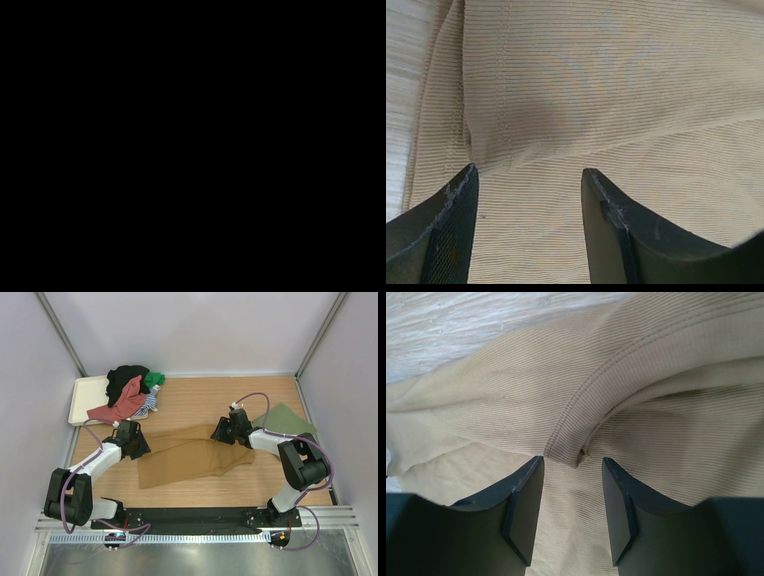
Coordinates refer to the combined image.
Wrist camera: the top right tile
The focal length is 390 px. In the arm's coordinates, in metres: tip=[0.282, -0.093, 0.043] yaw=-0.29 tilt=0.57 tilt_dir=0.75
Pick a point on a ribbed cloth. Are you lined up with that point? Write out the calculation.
Ribbed cloth: at (640, 33)
Spot straight below the gripper: (510, 139)
Gap right in the picture: about 0.061 m
Gap up in the picture: about 0.044 m
Picture right, in the arm's axes = (cos(yaw), sin(yaw)) = (cos(-0.29), sin(-0.29)) = (0.958, -0.286)
Picture up, in the arm's axes = (-sin(yaw), cos(yaw)) = (0.286, 0.958)
Move = gap right * picture right + gap up * picture up = 0.061 * (0.958, -0.286) + 0.044 * (0.286, 0.958) = (0.071, 0.025) m
New position = tip + move = (0.282, -0.093) + (0.071, 0.025) = (0.353, -0.068) m
Length of the move = sqrt(0.071^2 + 0.025^2) = 0.075 m
Lined up (within 0.02 m)? 0.075 >= 0.02, so no
